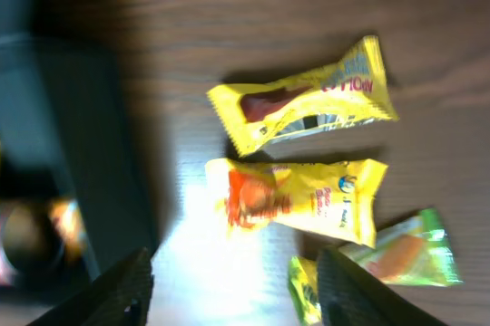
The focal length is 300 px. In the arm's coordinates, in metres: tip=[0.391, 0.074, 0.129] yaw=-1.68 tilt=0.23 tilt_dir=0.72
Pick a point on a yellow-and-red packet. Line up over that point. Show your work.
Yellow-and-red packet: pixel (337, 94)
Where the gripper would land: (261, 158)
Error right in the image ~ 0.046 m
Error up in the image ~ 0.051 m
Image right, in the arm's axes = (cos(yaw), sin(yaw)) = (cos(-1.68), sin(-1.68)) = (-0.109, -0.994)
Image up, in the arm's axes = (-sin(yaw), cos(yaw)) = (0.994, -0.109)
Move = error right * image right + error up * image up = 0.046 * (-0.109, -0.994) + 0.051 * (0.994, -0.109) = (0.046, -0.051) m
New position = tip + move = (0.391, 0.074) + (0.046, -0.051) = (0.437, 0.023) m
Distance to move = sqrt(0.046**2 + (-0.051)**2) = 0.069 m
Lined up to begin with (within 0.02 m)? 0.069 >= 0.02, so no
